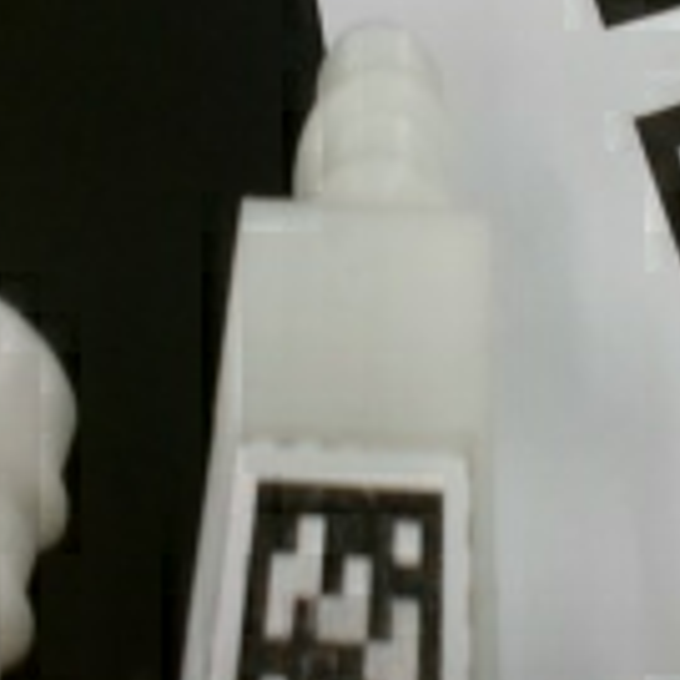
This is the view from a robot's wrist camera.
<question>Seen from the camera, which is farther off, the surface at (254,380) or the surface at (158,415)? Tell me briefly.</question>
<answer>the surface at (158,415)</answer>
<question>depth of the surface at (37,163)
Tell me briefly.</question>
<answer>Close to 14.8 centimetres.</answer>
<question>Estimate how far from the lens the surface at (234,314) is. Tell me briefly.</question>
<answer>9.4 centimetres.</answer>
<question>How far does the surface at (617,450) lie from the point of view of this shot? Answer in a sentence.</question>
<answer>The surface at (617,450) sits about 11.7 centimetres away.</answer>
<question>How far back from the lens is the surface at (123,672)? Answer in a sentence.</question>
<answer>The camera is 11.2 centimetres from the surface at (123,672).</answer>
